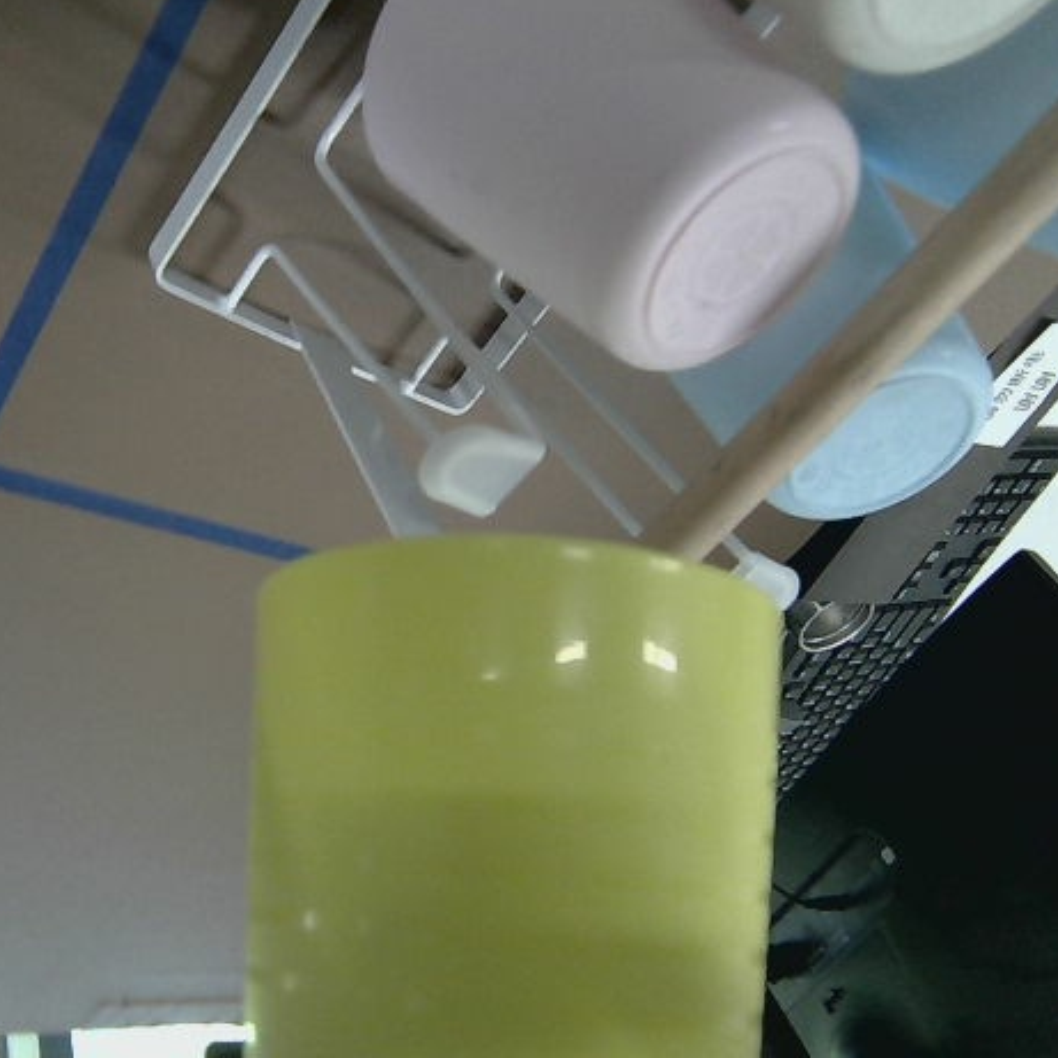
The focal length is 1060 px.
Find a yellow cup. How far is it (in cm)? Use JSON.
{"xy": [515, 760], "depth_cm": 8.8}
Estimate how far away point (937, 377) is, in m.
0.231
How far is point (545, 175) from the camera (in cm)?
19.3
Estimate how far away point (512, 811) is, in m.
0.088
